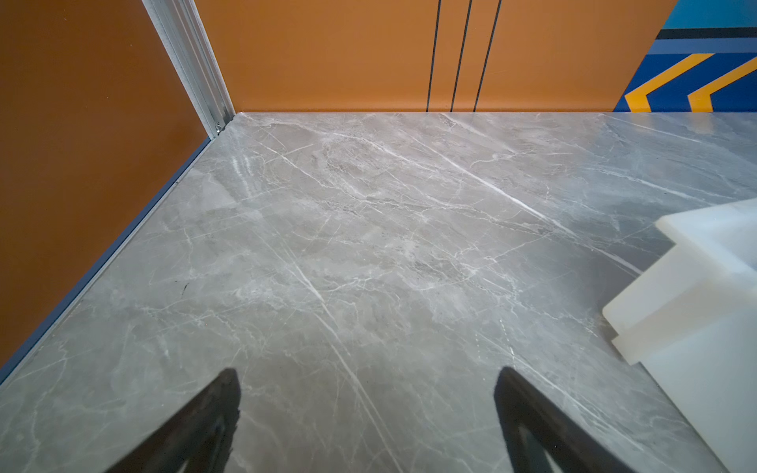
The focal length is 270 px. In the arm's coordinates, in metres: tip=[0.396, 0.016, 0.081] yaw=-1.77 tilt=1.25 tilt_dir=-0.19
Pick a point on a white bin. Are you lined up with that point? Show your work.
White bin: pixel (682, 317)
Where the gripper would land if it went straight down: (375, 426)
Offset right in the picture ≈ 0.145 m
Offset up in the picture ≈ 0.030 m
Picture right, in the arm's axes = (cos(yaw), sin(yaw)) = (cos(-1.77), sin(-1.77)) = (-0.198, -0.980)
Picture up, in the arm's axes = (-sin(yaw), cos(yaw)) = (0.980, -0.198)
Move = offset right × picture right + offset up × picture up = 0.145 × (-0.198, -0.980) + 0.030 × (0.980, -0.198) = (0.001, -0.148) m
Goal = tip + move = (0.396, 0.016) + (0.001, -0.148) = (0.397, -0.132) m
Length of the move = √(0.001² + (-0.148)²) = 0.148 m
Lined up (within 0.02 m)? 0.148 ≥ 0.02, so no
